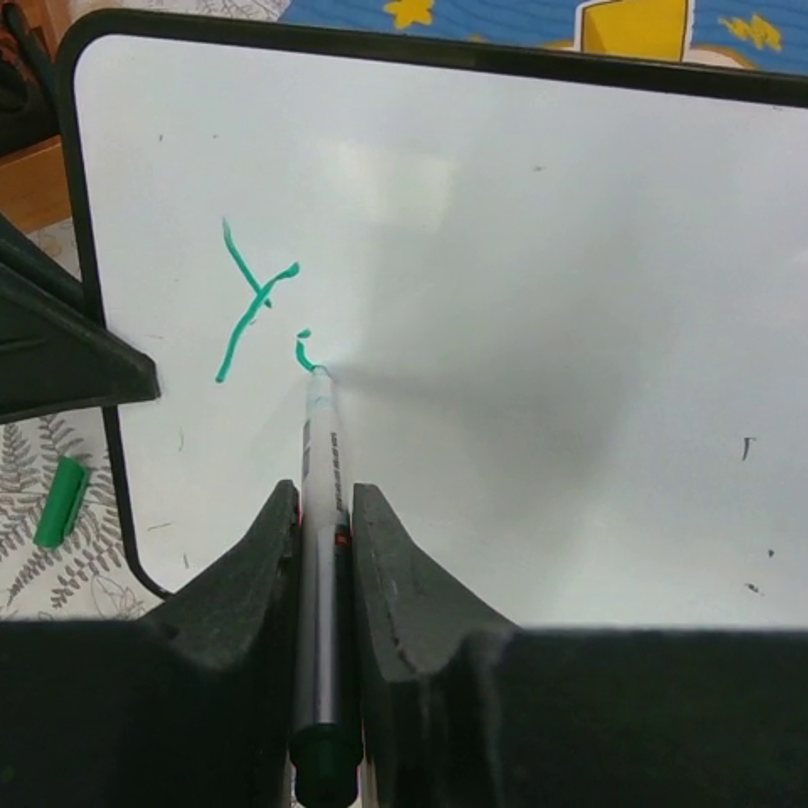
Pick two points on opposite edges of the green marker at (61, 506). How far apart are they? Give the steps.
Physical size ~ 4.1 cm
Endpoints: (48, 548), (77, 461)
Size in the image = sqrt((77 - 48)**2 + (548 - 461)**2) = 92 px
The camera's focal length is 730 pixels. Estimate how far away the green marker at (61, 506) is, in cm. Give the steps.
Distance = focal length * physical size / size in the image = 730 * 4.1 / 92 = 32.5 cm
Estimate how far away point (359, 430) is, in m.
0.22
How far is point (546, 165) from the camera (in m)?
0.17
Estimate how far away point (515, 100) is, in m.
0.16
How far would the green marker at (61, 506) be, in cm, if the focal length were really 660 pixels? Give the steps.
Distance = focal length * physical size / size in the image = 660 * 4.1 / 92 = 29.4 cm
